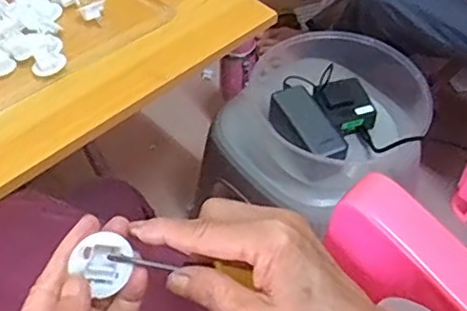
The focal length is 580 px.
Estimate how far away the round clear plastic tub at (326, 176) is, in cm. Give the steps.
Opposite edges: (388, 45), (267, 204)
Actual size ≈ 28.0 cm
Apparent size = √((388 − 267)² + (204 − 45)²) = 200 px
Depth = focal length × actual size / apparent size = 580 × 28.0 / 200 = 81.2 cm
